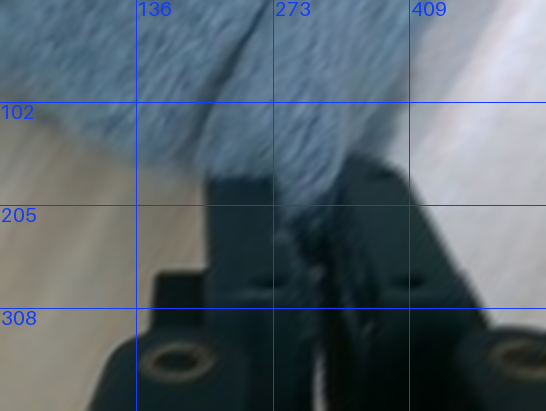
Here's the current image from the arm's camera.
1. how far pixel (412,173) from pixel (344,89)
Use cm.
3.1 centimetres
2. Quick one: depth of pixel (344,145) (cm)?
11.6 centimetres
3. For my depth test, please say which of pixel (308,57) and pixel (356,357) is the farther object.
pixel (308,57)
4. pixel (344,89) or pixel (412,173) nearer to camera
pixel (344,89)
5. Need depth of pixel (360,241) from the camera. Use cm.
9.3 centimetres
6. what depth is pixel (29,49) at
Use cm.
10.8 centimetres
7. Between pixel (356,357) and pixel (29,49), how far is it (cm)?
5.6 centimetres
